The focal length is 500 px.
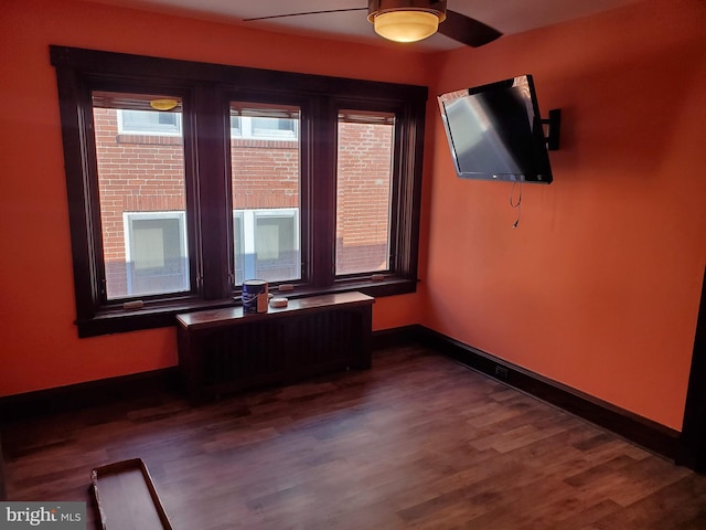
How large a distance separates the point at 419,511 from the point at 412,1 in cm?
216

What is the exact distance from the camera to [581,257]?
308cm

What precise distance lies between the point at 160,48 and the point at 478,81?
2.21m

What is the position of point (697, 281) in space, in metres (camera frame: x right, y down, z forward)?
(1.76, 0.08, 2.54)

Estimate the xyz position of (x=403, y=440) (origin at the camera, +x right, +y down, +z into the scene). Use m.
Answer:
(0.29, 1.01, 2.89)

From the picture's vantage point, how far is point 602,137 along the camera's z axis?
291cm

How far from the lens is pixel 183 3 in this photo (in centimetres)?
288

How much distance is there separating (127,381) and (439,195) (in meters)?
2.75

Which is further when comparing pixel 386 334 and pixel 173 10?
pixel 386 334

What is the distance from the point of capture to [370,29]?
3.32 m

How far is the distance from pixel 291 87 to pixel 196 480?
2581 mm

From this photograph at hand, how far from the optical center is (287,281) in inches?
154

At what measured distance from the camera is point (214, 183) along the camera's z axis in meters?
3.42

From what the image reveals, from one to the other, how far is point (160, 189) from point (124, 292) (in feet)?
2.38

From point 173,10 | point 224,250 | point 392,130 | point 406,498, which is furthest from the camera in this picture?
point 392,130

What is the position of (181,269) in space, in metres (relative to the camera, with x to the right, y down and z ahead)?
(-1.20, 0.03, 3.49)

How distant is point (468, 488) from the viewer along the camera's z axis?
97.0 inches

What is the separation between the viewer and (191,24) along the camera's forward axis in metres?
3.16

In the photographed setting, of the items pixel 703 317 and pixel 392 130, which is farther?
pixel 392 130

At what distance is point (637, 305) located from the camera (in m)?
2.81

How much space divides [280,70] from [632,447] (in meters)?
3.26

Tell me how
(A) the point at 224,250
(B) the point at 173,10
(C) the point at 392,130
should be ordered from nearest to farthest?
(B) the point at 173,10 → (A) the point at 224,250 → (C) the point at 392,130

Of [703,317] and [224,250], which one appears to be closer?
[703,317]
